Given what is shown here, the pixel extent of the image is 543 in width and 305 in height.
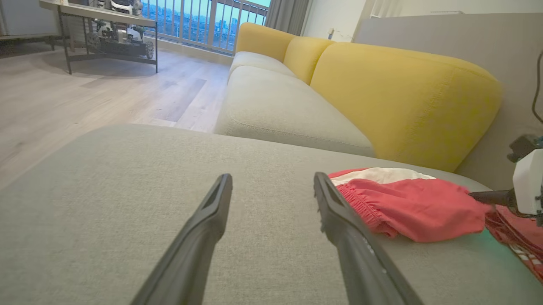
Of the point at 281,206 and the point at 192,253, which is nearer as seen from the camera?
the point at 192,253

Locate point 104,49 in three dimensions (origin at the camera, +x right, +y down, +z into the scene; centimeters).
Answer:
(-177.9, -119.8, 212.9)

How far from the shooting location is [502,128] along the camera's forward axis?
66.0 centimetres

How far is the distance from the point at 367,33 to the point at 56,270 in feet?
6.538

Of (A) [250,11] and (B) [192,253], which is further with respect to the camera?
(A) [250,11]

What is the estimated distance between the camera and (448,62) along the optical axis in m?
0.627

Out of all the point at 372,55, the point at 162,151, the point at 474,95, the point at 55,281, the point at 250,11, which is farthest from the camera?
the point at 250,11

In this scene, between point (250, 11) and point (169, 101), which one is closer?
point (169, 101)

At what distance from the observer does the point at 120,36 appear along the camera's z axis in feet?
7.488

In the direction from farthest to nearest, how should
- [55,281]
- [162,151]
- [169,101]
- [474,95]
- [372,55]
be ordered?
[169,101], [372,55], [474,95], [162,151], [55,281]

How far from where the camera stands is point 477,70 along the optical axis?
2.005 feet

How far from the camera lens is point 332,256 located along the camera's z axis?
0.235 m

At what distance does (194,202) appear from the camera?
25.5 cm

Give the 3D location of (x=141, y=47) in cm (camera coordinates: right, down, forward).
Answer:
(-151.5, -132.8, 234.6)

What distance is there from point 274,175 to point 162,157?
179 mm

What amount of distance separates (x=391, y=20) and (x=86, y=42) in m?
2.743

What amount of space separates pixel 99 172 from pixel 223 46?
13.086 feet

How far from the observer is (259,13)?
340.6 cm

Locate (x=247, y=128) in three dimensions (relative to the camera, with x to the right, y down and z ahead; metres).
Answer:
(-0.073, -0.102, 0.631)

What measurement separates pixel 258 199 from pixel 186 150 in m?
0.166

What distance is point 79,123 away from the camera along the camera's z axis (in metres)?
1.003

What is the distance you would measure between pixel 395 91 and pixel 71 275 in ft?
3.076

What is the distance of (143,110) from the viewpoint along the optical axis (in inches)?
51.38
